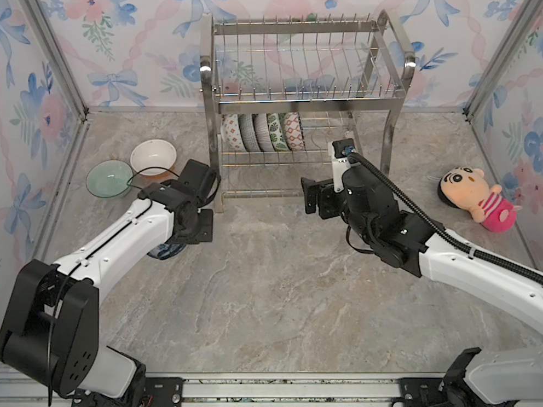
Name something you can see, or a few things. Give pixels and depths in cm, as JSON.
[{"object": "blue mesh pattern bowl", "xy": [294, 132], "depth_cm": 102.4}, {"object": "pink purple glass bowl", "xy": [264, 137], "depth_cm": 102.3}, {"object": "pale green bowl", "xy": [107, 176], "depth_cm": 102.8}]
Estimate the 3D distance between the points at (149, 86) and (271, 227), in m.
0.558
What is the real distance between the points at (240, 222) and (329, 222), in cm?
21.8
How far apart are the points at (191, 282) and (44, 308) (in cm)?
43.7
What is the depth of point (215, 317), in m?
0.851
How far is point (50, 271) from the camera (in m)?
0.456
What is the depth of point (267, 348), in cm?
81.6
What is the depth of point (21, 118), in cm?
96.7
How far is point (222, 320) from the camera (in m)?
0.848
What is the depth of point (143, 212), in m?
0.580
